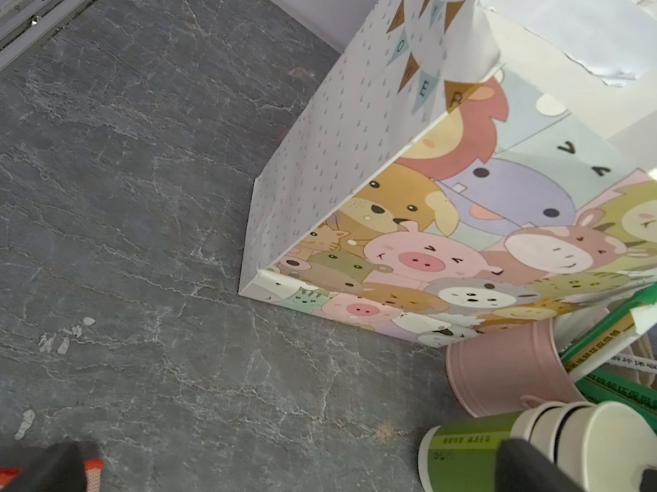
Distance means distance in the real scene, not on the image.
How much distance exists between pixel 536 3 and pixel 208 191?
0.27m

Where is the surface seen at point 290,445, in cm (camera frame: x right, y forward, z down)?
(-3.1, 33.3, 14.3)

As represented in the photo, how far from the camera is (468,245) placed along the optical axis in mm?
223

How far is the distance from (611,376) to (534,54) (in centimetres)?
24.4

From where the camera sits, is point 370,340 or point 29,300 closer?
point 29,300

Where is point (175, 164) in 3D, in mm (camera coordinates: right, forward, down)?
(-138, 364, -69)

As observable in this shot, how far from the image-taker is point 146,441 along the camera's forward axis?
283 mm

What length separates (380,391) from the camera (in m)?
0.39

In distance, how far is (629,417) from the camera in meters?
0.28

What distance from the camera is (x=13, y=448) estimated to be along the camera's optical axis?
0.803 feet

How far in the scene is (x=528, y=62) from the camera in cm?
28.8

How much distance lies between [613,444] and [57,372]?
34.1 cm

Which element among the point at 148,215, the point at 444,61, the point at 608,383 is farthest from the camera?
the point at 608,383

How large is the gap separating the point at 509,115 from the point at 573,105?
197 mm

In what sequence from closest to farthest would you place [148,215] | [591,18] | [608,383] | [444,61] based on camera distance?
[444,61]
[591,18]
[148,215]
[608,383]

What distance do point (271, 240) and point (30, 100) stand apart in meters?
0.23

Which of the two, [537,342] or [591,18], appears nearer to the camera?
[591,18]

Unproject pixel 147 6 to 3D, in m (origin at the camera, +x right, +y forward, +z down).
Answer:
(-0.187, 0.407, -0.231)

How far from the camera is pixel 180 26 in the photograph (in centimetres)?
42.0

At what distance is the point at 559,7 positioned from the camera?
0.845ft

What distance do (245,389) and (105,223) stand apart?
0.539 feet

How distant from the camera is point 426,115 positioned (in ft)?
0.55
